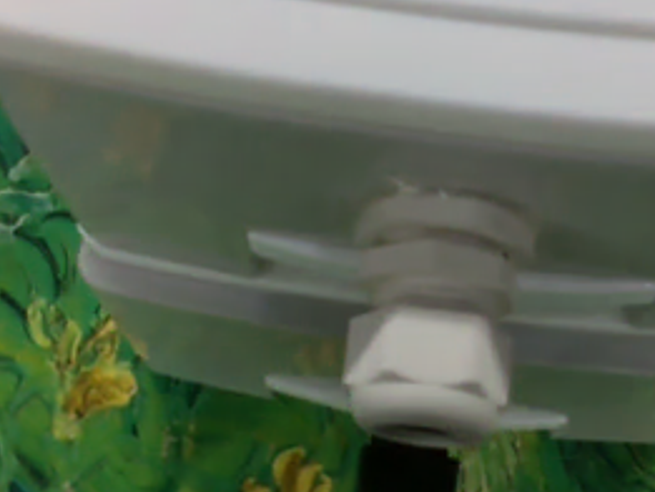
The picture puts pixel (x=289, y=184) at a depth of twenty centimetres.
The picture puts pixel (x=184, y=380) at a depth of thirty-four centimetres.
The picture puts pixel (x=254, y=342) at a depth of twenty-nine centimetres.
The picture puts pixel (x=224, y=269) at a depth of twenty-six centimetres.
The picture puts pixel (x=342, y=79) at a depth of seventeen centimetres.
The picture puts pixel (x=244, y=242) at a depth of twenty-four centimetres.
